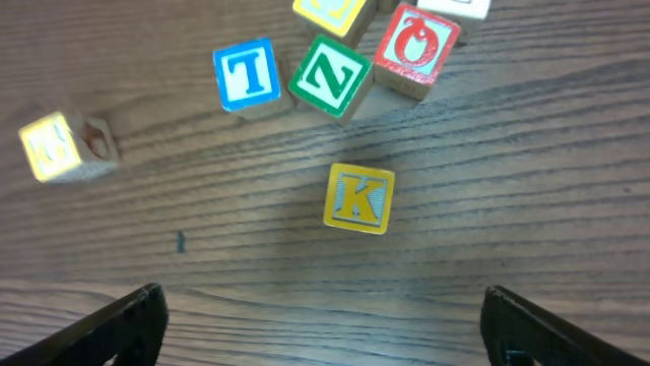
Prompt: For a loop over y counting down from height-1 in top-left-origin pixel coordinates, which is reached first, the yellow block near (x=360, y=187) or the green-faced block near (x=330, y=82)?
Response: the yellow block

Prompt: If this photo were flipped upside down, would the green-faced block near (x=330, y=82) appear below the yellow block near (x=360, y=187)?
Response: yes

